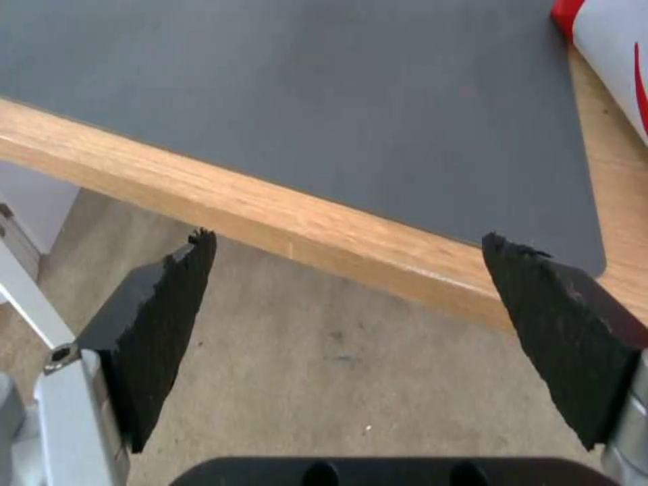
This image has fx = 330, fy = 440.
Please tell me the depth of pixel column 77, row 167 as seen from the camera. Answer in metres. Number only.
0.283

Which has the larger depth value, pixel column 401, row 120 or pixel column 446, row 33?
pixel column 446, row 33

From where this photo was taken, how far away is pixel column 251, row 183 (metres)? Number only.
0.258

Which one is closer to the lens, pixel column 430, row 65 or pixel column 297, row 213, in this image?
pixel column 297, row 213

